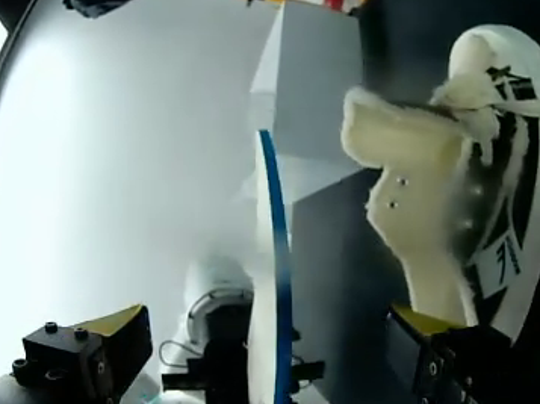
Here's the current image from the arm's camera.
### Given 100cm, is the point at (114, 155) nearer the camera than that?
No

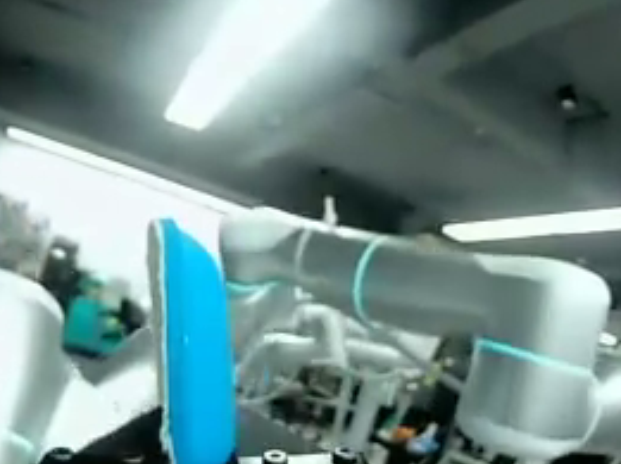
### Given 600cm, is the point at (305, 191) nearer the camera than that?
Yes

